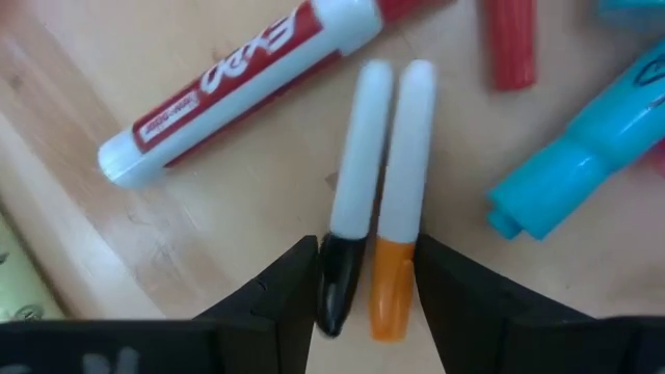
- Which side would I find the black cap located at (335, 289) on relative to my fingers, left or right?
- Left
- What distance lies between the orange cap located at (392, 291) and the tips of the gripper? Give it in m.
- About 0.017 meters
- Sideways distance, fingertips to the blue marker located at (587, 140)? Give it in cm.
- 4.9 centimeters right
